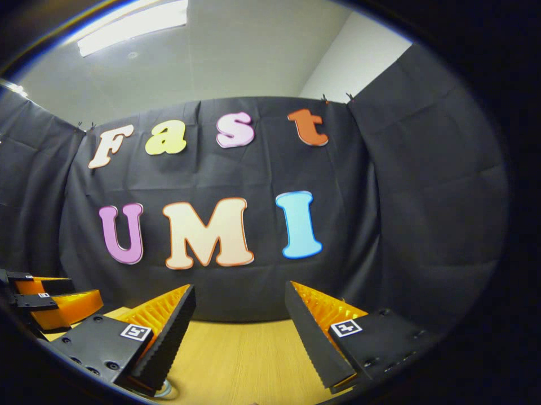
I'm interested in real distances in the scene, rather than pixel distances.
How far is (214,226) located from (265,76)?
89.98 inches

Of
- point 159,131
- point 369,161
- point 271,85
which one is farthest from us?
point 271,85

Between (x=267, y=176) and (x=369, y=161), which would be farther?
(x=369, y=161)

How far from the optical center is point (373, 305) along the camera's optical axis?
2.572 ft

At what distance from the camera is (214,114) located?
0.903 metres

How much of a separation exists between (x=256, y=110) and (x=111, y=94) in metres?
2.148

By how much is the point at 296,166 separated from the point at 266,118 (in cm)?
38.0

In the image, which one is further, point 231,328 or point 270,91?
point 270,91

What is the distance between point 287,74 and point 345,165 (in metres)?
1.915

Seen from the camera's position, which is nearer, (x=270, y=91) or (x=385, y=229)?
(x=385, y=229)

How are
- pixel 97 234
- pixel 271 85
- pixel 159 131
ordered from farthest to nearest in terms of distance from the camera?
pixel 271 85, pixel 159 131, pixel 97 234

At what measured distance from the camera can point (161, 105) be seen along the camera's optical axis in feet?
6.067

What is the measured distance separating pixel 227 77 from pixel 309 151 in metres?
1.816

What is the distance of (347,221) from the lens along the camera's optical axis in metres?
0.827

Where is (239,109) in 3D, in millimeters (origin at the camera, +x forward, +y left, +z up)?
(939, 159, 636)

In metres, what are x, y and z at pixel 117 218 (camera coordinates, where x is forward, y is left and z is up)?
(0.609, 0.699, -0.081)

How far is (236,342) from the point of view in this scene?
18.84 inches

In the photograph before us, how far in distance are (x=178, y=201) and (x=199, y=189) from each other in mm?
109

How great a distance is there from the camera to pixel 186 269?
2.064 feet

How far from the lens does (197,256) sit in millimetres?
648

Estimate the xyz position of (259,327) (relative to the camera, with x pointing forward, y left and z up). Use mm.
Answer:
(611, 18, -615)

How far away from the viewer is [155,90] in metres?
1.522

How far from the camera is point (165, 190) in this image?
2.305 feet
